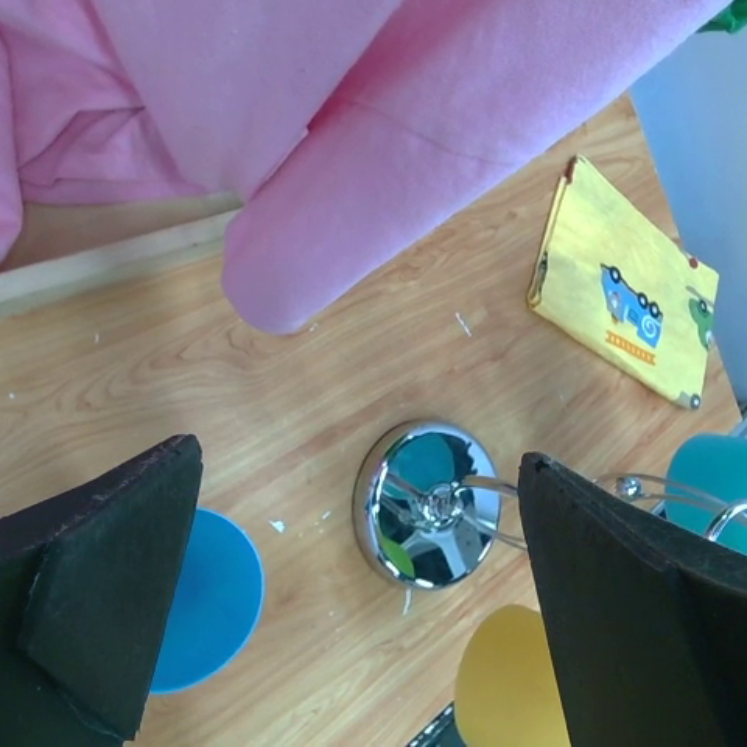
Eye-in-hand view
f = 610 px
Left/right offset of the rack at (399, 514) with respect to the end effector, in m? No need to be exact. Estimate: 0.03 meters to the right.
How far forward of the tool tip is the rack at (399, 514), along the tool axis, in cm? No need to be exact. Approx. 16 centimeters.
